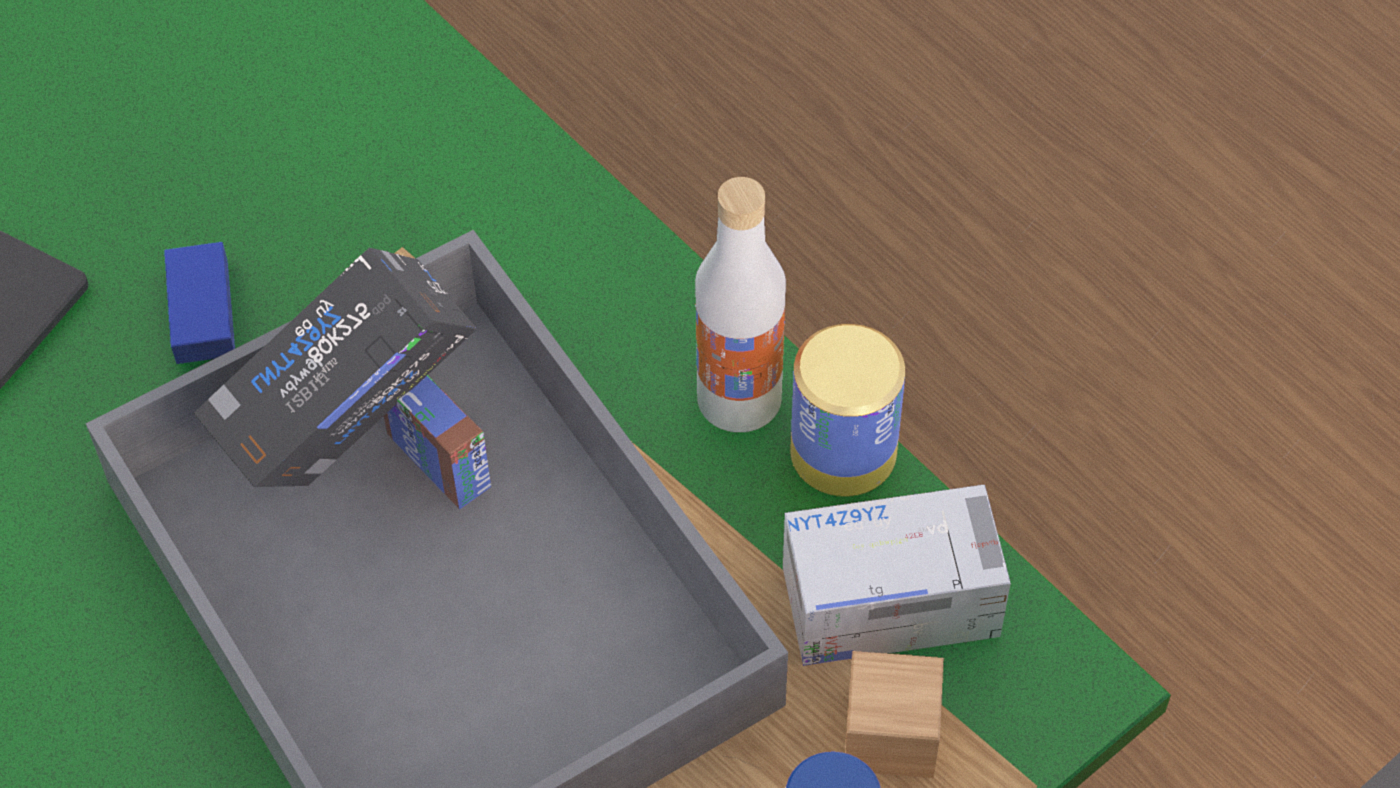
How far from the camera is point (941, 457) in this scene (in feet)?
9.039

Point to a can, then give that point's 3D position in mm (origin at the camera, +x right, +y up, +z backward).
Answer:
(846,409), at (96, -10, -1664)

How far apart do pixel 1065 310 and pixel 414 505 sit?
4.202 ft

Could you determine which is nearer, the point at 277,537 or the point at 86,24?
the point at 277,537

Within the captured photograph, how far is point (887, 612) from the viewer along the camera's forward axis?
64.45 inches

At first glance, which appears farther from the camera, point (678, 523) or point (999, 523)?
point (999, 523)

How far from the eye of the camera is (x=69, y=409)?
180.0 centimetres

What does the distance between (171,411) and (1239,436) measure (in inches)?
55.34

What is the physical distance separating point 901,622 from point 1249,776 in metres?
1.013

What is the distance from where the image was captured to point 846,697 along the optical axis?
5.473 ft

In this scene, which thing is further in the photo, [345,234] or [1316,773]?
[1316,773]

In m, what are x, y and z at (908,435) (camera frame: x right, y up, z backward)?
(0.228, -0.045, -2.771)

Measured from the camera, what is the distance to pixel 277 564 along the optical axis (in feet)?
5.656

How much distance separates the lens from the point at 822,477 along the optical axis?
1.736 meters

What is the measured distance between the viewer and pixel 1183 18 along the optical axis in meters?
3.104

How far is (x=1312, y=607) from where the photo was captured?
264.9cm

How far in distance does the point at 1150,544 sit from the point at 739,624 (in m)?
1.148

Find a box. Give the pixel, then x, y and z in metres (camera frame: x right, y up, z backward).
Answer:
(441, 441), at (-0.173, -0.032, -1.692)

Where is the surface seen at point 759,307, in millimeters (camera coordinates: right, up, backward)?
(39, 57, -1668)
